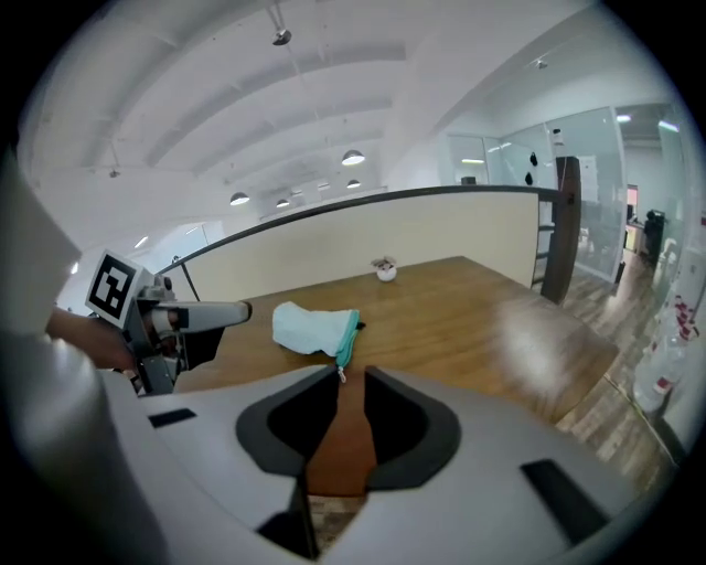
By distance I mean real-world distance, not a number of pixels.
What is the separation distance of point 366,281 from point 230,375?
46.6 centimetres

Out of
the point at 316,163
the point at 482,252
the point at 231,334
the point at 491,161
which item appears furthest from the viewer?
the point at 316,163

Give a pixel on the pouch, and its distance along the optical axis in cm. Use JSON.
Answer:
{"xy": [316, 328], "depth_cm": 32.0}

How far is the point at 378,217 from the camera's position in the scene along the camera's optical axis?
57.0cm

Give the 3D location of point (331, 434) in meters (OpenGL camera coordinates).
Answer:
(-0.029, -0.182, -0.158)

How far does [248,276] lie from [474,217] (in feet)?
3.187

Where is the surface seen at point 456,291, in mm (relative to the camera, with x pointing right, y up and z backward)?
(261, -23, -390)

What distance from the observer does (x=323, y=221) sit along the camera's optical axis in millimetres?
570

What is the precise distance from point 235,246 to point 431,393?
769 mm

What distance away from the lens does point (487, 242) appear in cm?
60.0

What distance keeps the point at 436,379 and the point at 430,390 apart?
168 mm

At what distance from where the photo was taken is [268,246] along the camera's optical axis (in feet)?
1.953

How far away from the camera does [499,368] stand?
0.177 meters

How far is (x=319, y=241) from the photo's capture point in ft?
1.949

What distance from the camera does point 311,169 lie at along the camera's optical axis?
376.3 centimetres

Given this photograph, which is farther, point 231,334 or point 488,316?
point 231,334

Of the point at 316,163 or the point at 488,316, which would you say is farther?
the point at 316,163

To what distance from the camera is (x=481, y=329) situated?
25.4cm
